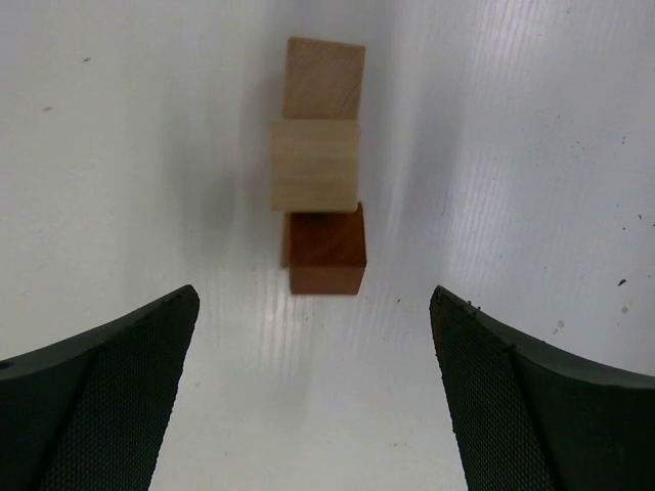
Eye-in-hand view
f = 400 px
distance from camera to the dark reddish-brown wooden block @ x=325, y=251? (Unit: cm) 15.4 centimetres
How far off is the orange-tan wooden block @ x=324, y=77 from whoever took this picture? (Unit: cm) 15.3 centimetres
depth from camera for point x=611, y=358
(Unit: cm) 24.1 centimetres
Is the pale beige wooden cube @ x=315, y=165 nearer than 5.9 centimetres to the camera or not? Nope
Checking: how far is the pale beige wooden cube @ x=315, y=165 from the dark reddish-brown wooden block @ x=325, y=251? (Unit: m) 0.036 metres
